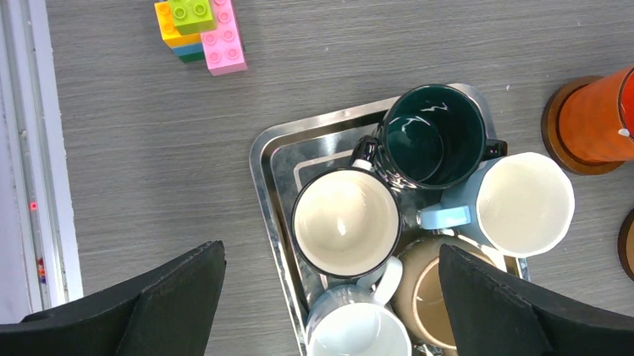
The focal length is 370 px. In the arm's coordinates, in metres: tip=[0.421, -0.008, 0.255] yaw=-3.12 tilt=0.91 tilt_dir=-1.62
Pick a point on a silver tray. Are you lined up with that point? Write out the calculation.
Silver tray: pixel (303, 147)
Where the gripper would land if it went straight down: (316, 232)
Gap right in the image ≈ -0.011 m
Gap up in the image ≈ 0.086 m
Image right, in the arm's axes = (cos(yaw), sin(yaw)) = (cos(-3.12), sin(-3.12)) = (-1.000, -0.022)
Image up, in the arm's axes = (-sin(yaw), cos(yaw)) = (0.022, -1.000)
Move = gap right · image right + gap up · image up = -0.011 · (-1.000, -0.022) + 0.086 · (0.022, -1.000) = (0.013, -0.086) m
New position = tip + move = (0.421, -0.008) + (0.013, -0.086) = (0.434, -0.094) m
Distance to move = √(0.013² + (-0.086)²) = 0.087 m
Lined up (within 0.02 m)? 0.087 ≥ 0.02, so no
